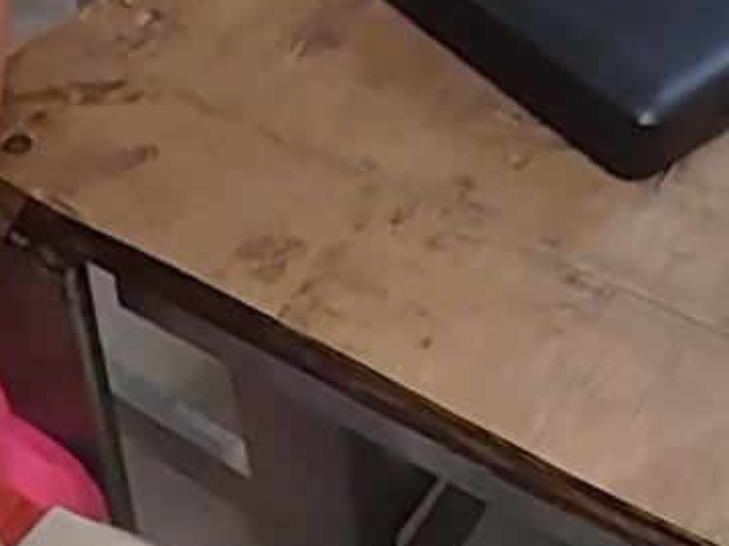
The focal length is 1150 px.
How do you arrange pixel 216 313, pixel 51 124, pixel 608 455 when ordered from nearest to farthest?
pixel 608 455 → pixel 216 313 → pixel 51 124

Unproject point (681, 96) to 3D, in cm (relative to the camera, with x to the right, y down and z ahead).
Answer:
(8.1, -4.5, 29.4)

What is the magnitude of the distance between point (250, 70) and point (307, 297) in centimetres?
9.1

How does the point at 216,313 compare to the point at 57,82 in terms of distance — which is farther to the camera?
the point at 57,82

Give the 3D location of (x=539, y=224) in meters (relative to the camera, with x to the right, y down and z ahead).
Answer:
(0.044, -0.012, 0.290)

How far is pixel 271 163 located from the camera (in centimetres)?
30.5

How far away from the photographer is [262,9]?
352 mm

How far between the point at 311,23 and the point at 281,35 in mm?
10

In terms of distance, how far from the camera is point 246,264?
0.914 ft

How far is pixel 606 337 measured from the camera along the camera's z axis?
26.7 cm

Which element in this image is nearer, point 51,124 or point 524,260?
point 524,260

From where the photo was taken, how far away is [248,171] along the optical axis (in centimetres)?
30.2

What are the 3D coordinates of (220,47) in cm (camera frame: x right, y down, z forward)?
(-4.3, -6.6, 34.0)

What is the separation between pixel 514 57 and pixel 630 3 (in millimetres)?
34

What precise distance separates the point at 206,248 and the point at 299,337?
35 millimetres

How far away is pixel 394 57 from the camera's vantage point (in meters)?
0.338

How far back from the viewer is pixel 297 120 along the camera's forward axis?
0.317 metres

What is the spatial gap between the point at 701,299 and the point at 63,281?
6.53 inches

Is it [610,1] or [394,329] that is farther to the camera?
[610,1]

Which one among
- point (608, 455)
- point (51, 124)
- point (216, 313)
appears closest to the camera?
point (608, 455)

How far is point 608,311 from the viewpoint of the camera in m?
0.272

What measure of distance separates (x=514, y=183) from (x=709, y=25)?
0.066 metres

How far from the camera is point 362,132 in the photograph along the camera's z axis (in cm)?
31.2
